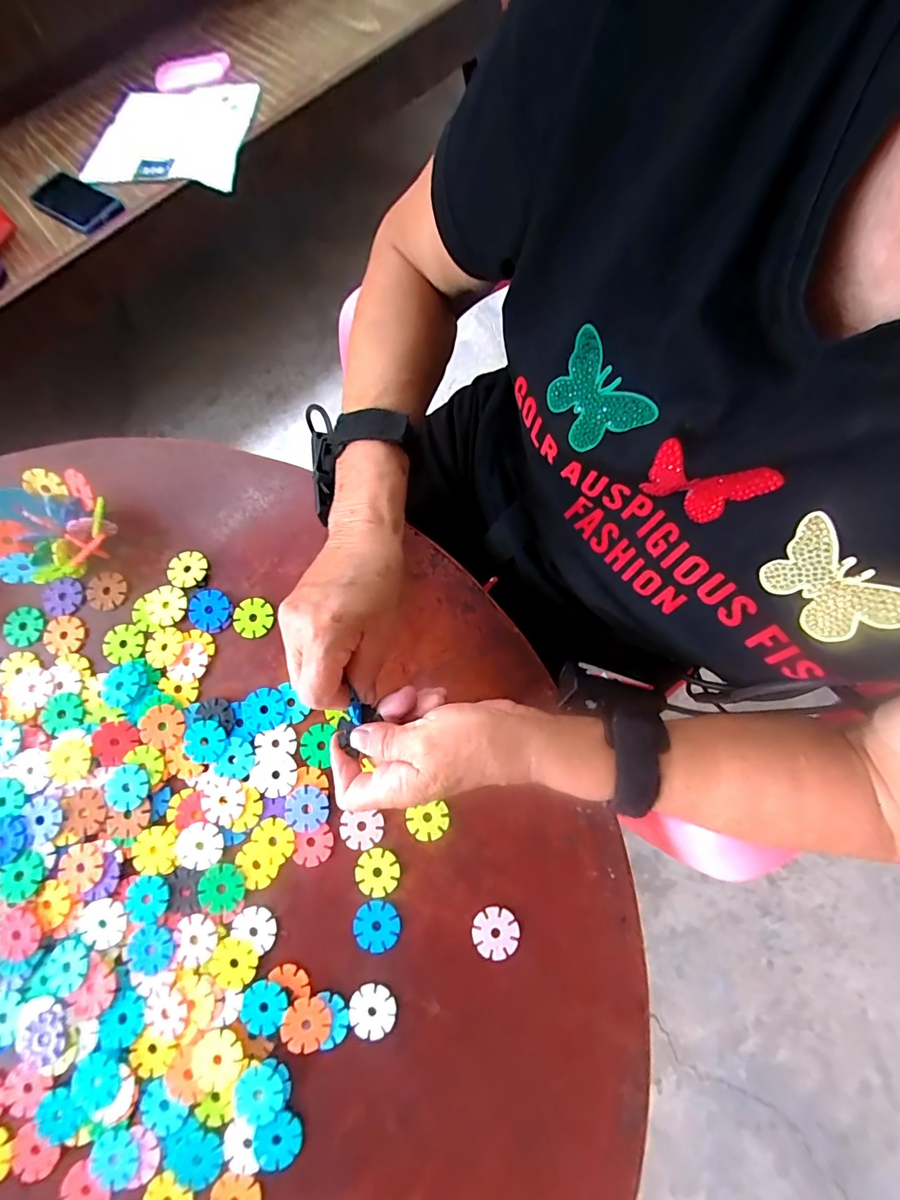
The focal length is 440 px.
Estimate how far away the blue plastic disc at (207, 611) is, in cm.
36.1
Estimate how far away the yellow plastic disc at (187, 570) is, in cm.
37.2
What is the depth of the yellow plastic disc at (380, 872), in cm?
31.9
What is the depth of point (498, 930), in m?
0.31
